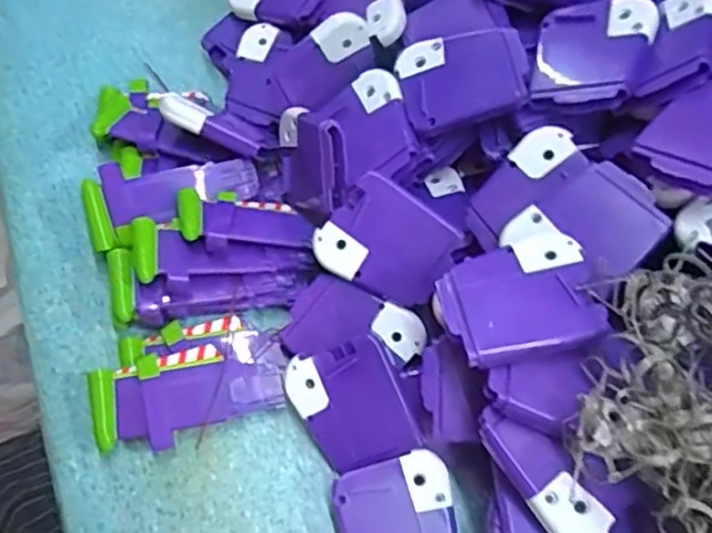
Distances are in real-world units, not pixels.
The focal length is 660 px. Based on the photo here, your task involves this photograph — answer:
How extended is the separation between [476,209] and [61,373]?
0.22 metres

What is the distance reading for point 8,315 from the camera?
67.4 centimetres

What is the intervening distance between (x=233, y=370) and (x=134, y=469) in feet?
0.21

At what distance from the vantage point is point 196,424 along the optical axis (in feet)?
1.02

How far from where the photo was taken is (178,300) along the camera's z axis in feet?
1.06

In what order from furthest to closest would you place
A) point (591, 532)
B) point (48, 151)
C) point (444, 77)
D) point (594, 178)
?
1. point (48, 151)
2. point (444, 77)
3. point (594, 178)
4. point (591, 532)

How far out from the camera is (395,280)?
1.039ft

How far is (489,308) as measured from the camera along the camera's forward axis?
265mm

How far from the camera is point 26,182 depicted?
0.37 m

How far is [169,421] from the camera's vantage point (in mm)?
307

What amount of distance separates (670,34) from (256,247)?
220 millimetres

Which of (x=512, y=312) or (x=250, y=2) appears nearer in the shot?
(x=512, y=312)

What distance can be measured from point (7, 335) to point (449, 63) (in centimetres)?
55.6

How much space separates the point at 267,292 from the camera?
336 millimetres

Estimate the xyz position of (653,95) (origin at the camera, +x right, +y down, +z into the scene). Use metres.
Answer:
(0.131, -0.076, 0.294)

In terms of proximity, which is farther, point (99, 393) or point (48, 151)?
point (48, 151)

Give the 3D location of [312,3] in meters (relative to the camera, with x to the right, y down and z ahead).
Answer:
(-0.025, -0.153, 0.380)

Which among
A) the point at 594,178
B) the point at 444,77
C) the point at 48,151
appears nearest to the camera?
the point at 594,178

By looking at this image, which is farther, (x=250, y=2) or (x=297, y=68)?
(x=250, y=2)

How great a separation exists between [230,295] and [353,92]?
0.406 feet

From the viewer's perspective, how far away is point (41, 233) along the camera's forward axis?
360mm

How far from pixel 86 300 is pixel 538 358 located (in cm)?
23.1

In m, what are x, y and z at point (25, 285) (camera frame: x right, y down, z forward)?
(-0.176, 0.010, 0.345)
